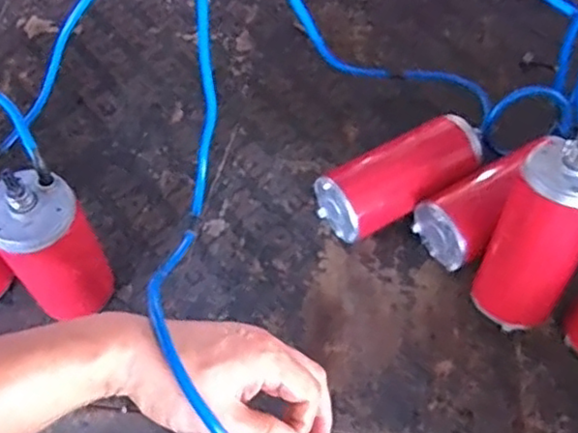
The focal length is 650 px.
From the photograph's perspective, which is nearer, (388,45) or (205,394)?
(205,394)

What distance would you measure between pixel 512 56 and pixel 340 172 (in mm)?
320

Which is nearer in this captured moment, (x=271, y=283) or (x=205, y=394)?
(x=205, y=394)

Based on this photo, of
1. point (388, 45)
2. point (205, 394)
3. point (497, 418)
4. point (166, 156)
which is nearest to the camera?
point (205, 394)

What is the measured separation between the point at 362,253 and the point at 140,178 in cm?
26.4

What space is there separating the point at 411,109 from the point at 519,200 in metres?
0.241

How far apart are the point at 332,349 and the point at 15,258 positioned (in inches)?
12.14

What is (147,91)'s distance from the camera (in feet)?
2.567

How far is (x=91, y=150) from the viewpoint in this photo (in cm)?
73.8

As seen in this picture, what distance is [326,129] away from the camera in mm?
773

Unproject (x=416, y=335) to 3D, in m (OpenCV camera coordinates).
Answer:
(0.128, 0.120, 0.652)

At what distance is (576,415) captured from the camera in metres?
0.617

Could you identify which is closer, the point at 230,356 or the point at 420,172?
the point at 230,356

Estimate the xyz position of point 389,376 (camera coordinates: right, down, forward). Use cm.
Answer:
(9.8, 15.6, 63.2)

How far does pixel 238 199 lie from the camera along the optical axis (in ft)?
2.359

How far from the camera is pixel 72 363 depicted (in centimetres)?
36.5

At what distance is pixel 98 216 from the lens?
702 mm

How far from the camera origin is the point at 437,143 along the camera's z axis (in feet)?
2.231

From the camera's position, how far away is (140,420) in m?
0.609

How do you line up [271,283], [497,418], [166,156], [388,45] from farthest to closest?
[388,45]
[166,156]
[271,283]
[497,418]

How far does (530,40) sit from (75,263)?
2.061 feet

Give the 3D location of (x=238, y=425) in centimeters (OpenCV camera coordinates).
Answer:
(-3.1, 12.8, 39.2)

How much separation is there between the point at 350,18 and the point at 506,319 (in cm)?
43.6
